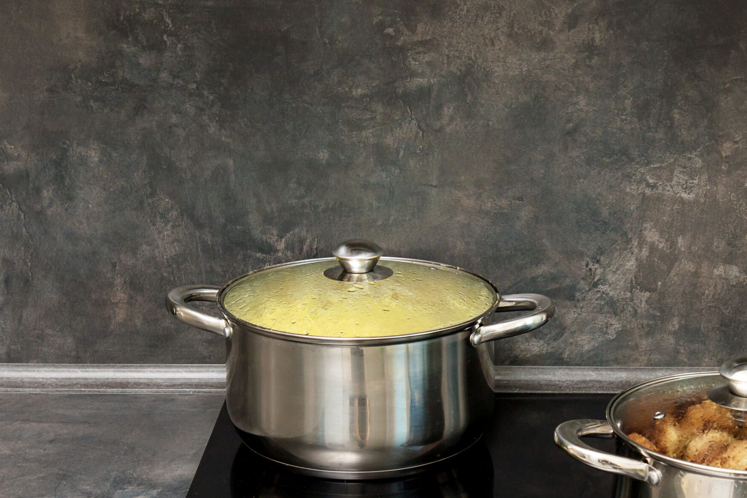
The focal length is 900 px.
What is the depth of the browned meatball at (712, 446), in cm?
83.4
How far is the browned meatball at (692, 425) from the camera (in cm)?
86.5
